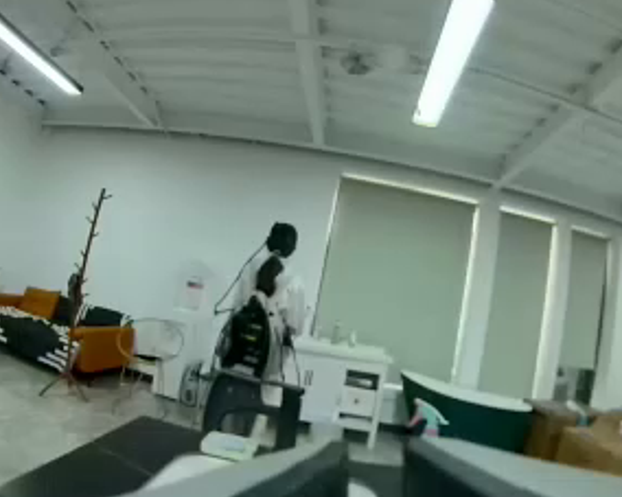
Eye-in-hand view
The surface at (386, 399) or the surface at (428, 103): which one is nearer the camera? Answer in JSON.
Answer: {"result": "surface at (428, 103)"}
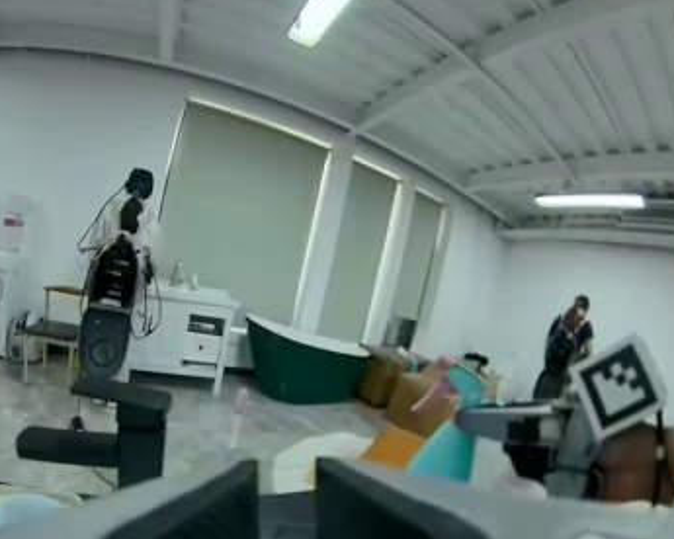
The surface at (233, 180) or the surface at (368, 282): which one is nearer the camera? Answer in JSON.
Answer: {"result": "surface at (233, 180)"}
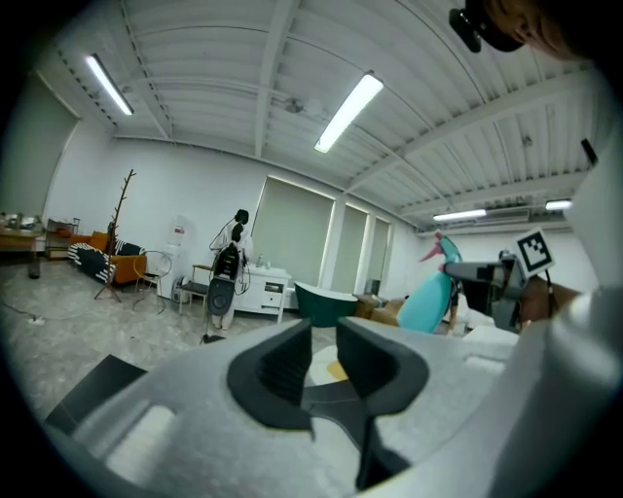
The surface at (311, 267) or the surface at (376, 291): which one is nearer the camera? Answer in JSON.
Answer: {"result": "surface at (311, 267)"}
